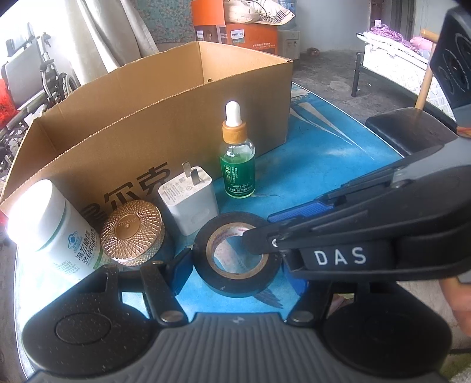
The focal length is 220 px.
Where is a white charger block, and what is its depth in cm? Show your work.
Location: (192, 204)
Edges: (170, 212), (213, 187)
Span in pixels = √((213 − 170)² + (212 − 187)²) = 50 px
Real span ≈ 4.1 cm
Depth = focal length × real span ÷ span in pixels = 220 × 4.1 ÷ 50 = 18.0 cm
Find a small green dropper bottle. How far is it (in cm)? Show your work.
Location: (238, 149)
Edges: (220, 149), (254, 149)
Span in pixels = 254 − 220 = 34 px
Real span ≈ 3.1 cm
Depth = focal length × real span ÷ span in pixels = 220 × 3.1 ÷ 34 = 20.1 cm
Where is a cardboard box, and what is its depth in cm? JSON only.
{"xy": [123, 135], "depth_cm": 14.4}
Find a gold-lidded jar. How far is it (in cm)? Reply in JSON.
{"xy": [133, 233], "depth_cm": 15.6}
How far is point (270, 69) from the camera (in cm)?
18.3
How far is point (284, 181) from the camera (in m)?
0.238
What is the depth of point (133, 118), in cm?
14.0
